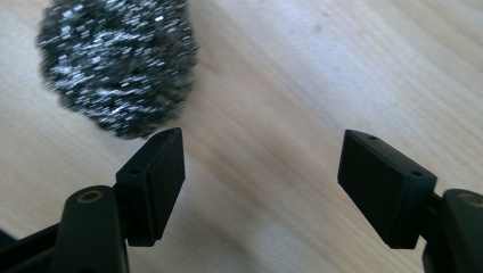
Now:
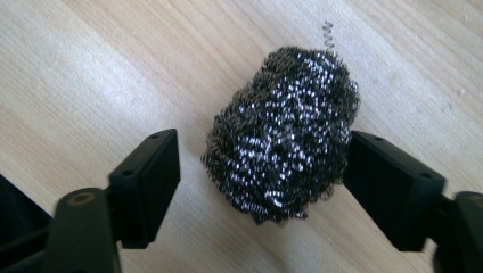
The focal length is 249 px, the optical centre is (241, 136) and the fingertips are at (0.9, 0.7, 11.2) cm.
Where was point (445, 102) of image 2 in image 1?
[314, 24]
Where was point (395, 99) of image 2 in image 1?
[266, 21]
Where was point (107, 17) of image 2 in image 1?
out of view
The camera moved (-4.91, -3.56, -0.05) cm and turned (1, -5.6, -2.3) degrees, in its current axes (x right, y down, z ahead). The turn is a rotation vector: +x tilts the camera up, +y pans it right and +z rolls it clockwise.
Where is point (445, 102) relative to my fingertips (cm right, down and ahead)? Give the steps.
Same point in image 1: (314, 24)
Lens distortion: small
Without the rotation = (314, 24) rotated by (-1, 5.6, 2.3) degrees = (345, 29)
Disparity in x = 345 - 445 = -100 px
Pixels from centre = 345 - 241 = 104 px
Depth = (focal length × move right - pixels from centre × move ahead) / disparity = (249 × (-4.91) - 104 × (-0.05)) / (-100) = (-1222.59 - (-5.2)) / (-100) = -1217.39 / (-100) = 12.2 cm
Right of the camera ≈ 10.2 cm
Down from the camera ≈ -1.6 cm
From the fingertips = (right, down, depth) - fingertips = (10.2, -1.6, 12.2) - (0.9, 0.7, 11.2) = (9.3, -2.3, 1.0) cm
Between the fingers? no
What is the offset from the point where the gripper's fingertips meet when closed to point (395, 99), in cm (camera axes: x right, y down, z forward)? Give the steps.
Same point in image 1: (266, 21)
Lens distortion: small
Without the rotation = (266, 21) rotated by (-1, 5.6, 2.3) degrees = (295, 26)
Disparity in x = 295 - 395 = -100 px
Pixels from centre = 295 - 241 = 54 px
Depth = (focal length × move right - pixels from centre × move ahead) / disparity = (249 × (-4.91) - 54 × (-0.05)) / (-100) = (-1222.59 - (-2.7)) / (-100) = -1219.89 / (-100) = 12.2 cm
Right of the camera ≈ 7.7 cm
Down from the camera ≈ -1.8 cm
From the fingertips = (right, down, depth) - fingertips = (7.7, -1.8, 12.2) - (0.9, 0.7, 11.2) = (6.8, -2.5, 1.0) cm
Between the fingers? no
